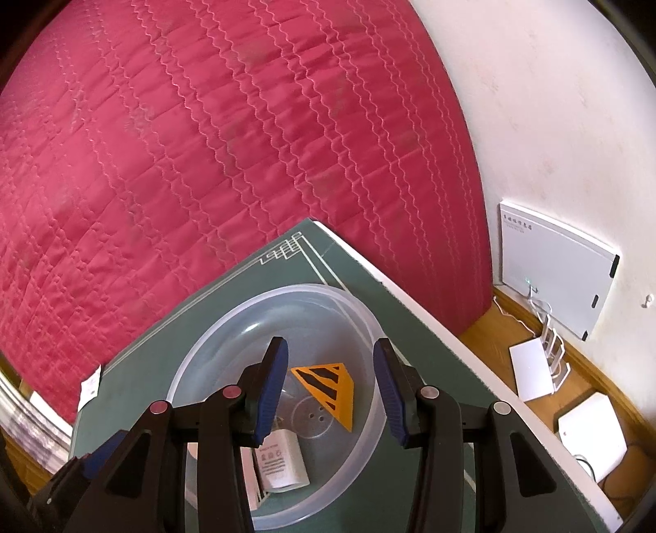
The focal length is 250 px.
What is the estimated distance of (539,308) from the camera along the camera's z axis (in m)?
0.62

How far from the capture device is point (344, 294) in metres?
0.21

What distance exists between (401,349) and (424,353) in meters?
0.02

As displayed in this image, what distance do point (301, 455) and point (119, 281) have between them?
504 mm

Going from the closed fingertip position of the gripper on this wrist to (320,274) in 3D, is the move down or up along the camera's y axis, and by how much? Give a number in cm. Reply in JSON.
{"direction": "up", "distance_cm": 4.1}

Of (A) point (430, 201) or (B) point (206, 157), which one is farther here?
(A) point (430, 201)

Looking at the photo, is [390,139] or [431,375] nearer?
[431,375]

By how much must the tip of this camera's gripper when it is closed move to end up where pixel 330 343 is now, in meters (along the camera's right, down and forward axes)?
(0.001, 0.022, 0.092)

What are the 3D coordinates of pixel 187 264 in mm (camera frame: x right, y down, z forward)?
(-276, -26, 440)

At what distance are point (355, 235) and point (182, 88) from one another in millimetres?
463

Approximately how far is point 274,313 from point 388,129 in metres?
0.44

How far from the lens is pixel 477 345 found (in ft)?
2.66

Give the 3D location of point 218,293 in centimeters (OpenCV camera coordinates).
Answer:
(-18.9, 2.8, 40.5)

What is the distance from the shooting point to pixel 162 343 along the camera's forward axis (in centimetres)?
36.6

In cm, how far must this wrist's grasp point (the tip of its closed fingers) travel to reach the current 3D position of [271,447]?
8.8

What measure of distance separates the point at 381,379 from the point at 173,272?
0.47 meters

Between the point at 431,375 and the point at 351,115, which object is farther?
the point at 351,115

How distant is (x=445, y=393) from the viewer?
73 mm

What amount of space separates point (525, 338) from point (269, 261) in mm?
916

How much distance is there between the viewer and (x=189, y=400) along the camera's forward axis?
0.686 feet

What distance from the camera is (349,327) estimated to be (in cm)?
21.6

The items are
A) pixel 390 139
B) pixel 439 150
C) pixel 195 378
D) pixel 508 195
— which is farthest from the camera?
pixel 508 195

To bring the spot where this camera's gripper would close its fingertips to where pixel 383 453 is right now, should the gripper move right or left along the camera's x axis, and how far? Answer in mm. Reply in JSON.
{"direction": "right", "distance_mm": 34}

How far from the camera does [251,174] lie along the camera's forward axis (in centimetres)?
41.7

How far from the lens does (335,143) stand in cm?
43.8

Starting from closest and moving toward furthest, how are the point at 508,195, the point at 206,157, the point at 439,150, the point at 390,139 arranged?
the point at 206,157 → the point at 390,139 → the point at 439,150 → the point at 508,195

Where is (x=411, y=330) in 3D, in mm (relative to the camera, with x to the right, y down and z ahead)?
(68, 43, 196)
